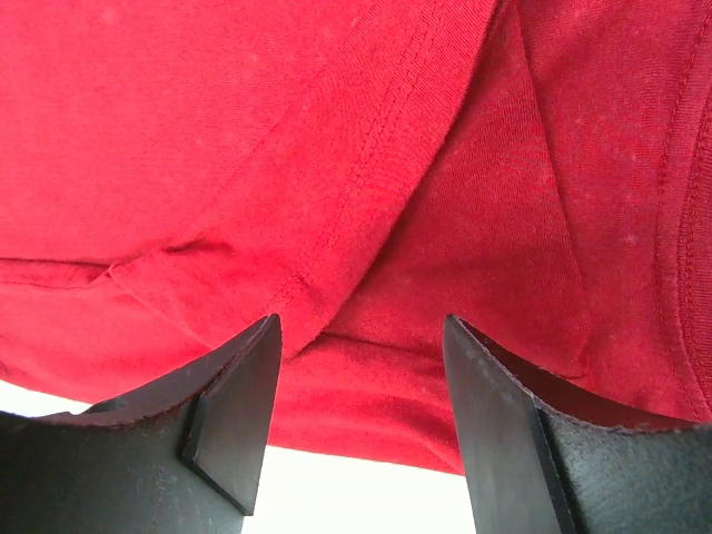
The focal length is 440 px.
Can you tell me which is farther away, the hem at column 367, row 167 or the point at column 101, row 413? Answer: the hem at column 367, row 167
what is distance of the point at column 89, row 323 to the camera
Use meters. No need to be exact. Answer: 0.28 m
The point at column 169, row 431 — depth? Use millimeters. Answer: 64 mm
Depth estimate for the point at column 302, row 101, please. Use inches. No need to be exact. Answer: 6 in
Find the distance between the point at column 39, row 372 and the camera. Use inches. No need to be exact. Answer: 13 in
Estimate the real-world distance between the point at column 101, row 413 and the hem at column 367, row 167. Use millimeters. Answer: 109 mm
